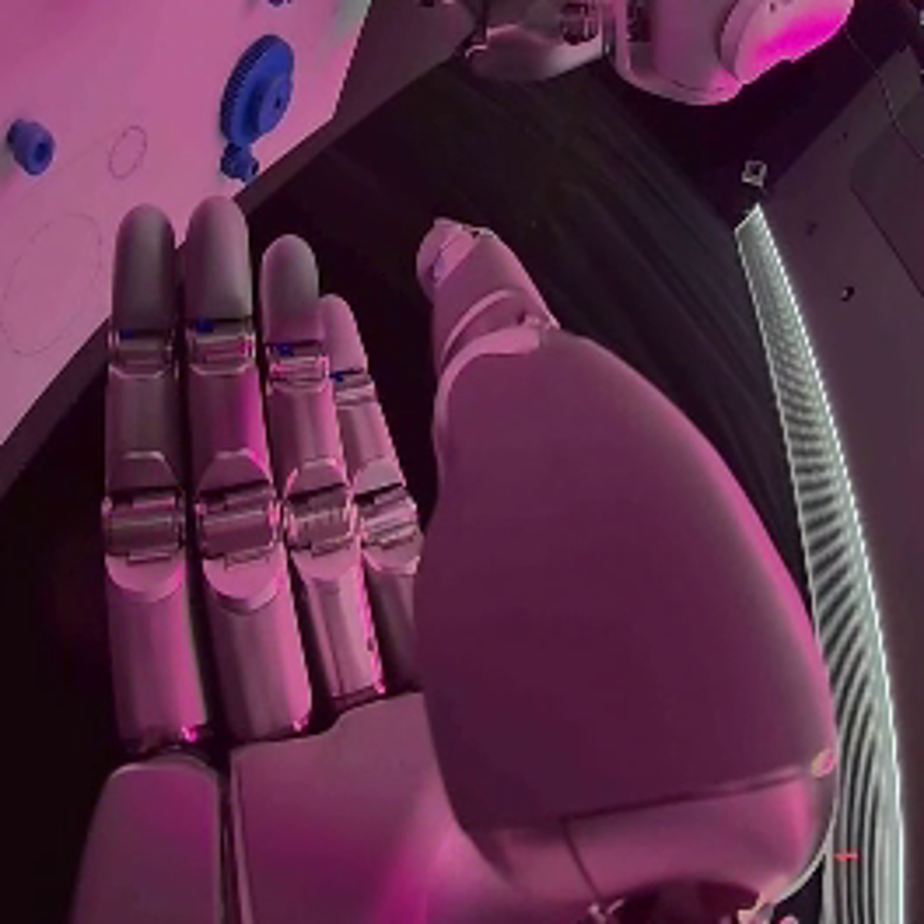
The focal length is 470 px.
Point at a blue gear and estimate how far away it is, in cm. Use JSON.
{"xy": [257, 89], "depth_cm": 23.8}
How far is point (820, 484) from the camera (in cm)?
137.1
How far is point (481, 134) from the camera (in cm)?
130.8
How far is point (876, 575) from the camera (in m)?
1.048
